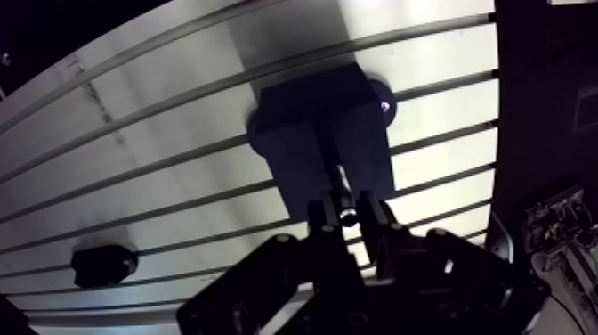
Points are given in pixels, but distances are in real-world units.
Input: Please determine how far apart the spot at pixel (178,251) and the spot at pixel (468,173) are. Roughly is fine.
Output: My estimate is 32 centimeters.
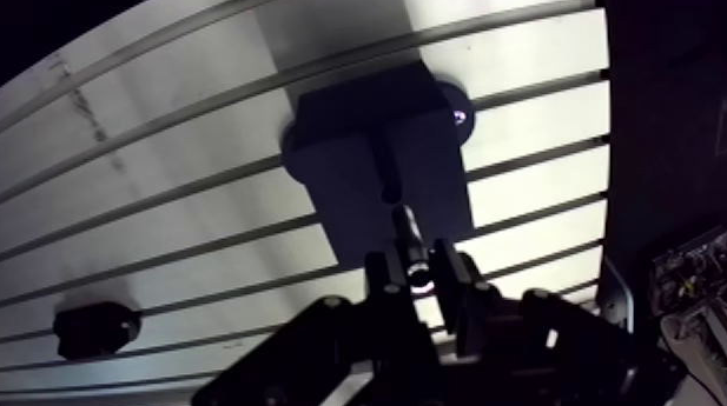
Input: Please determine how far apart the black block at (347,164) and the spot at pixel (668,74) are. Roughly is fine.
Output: My estimate is 158 centimeters.
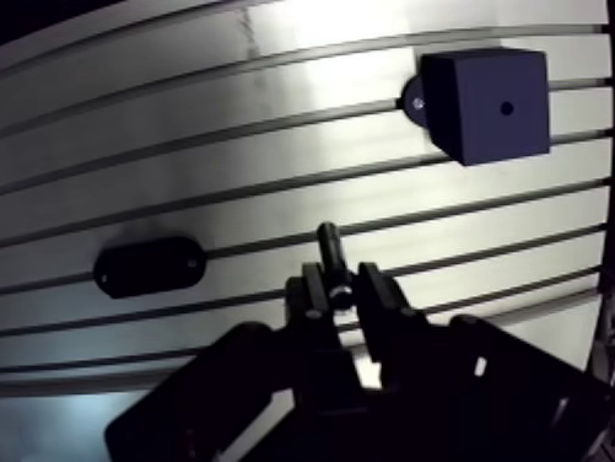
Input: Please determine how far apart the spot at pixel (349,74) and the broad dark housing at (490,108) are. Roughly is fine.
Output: My estimate is 11 centimeters.
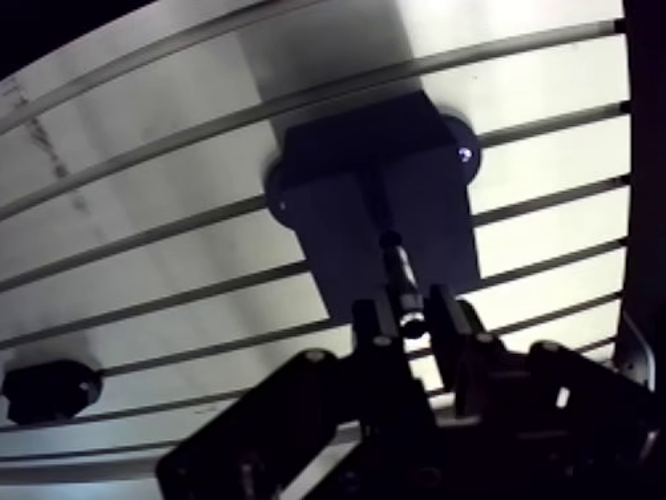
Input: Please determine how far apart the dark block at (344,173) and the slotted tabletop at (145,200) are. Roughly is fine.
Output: My estimate is 14 centimeters.
